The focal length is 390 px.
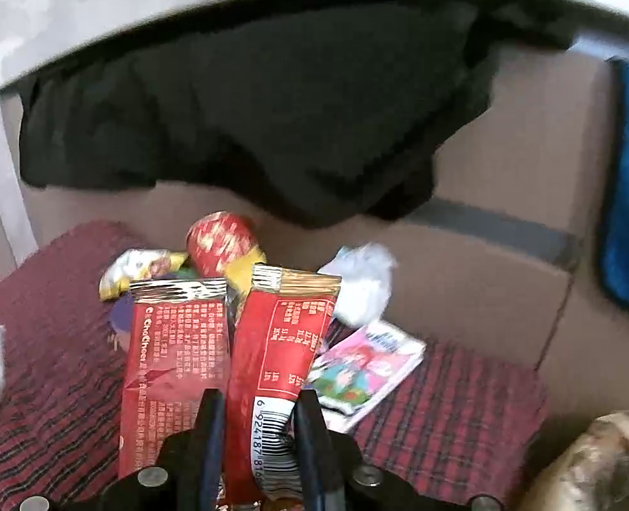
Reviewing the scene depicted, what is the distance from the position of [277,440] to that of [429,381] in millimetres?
216

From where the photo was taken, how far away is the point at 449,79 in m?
0.196

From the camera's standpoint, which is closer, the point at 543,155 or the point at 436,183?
the point at 543,155

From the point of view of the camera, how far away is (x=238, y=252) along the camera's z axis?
0.340 meters

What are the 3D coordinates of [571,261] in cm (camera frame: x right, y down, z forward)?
(19.6, -0.2, 25.0)

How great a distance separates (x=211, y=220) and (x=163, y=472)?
29.7cm

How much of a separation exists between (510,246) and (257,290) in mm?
227

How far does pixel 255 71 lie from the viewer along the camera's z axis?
0.911ft

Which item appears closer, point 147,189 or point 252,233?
point 252,233

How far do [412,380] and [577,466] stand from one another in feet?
0.495

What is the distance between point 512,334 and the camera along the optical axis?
296mm

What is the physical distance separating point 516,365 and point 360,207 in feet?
0.632

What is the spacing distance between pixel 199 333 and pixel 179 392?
0.071 ft

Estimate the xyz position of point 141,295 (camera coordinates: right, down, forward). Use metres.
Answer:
(-0.063, 0.014, 0.133)

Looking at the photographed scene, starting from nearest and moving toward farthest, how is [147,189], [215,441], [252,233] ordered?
[215,441], [252,233], [147,189]

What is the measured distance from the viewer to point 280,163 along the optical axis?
0.921 ft

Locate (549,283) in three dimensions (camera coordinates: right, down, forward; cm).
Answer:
(18.3, 1.6, 26.4)

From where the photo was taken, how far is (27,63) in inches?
17.01

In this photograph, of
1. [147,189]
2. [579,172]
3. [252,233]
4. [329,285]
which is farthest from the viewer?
[147,189]

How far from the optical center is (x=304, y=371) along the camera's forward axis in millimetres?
110

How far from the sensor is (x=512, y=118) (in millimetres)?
233

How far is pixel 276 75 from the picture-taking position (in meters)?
0.271

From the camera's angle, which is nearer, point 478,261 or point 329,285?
point 329,285
